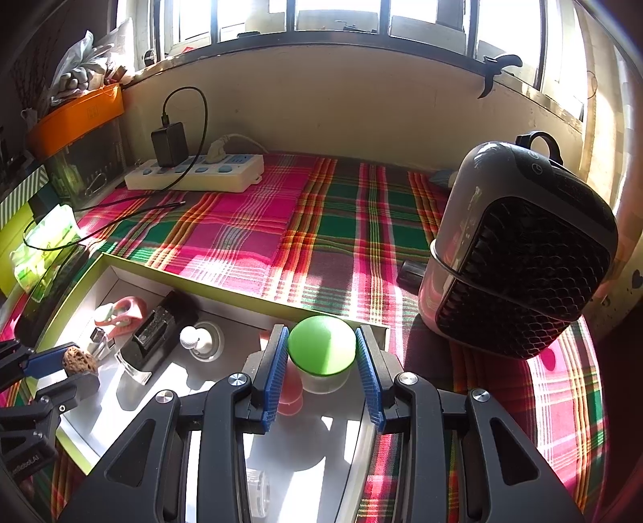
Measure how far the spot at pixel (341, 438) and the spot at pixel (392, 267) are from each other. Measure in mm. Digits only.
145

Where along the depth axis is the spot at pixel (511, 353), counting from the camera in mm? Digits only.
126

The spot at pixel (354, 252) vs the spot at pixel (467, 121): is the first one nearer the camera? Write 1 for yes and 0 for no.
1

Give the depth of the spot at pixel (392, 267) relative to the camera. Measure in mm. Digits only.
209

